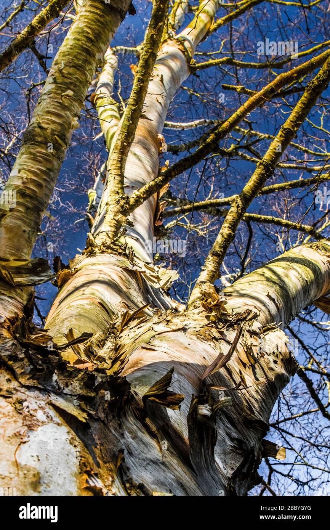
Question: Compute the depth of the curled bark flake at pixel x=164, y=392 in camera coordinates.
1. 41.5 centimetres 2. 78.6 centimetres 3. 148.7 centimetres 4. 281.2 centimetres
Answer: 2

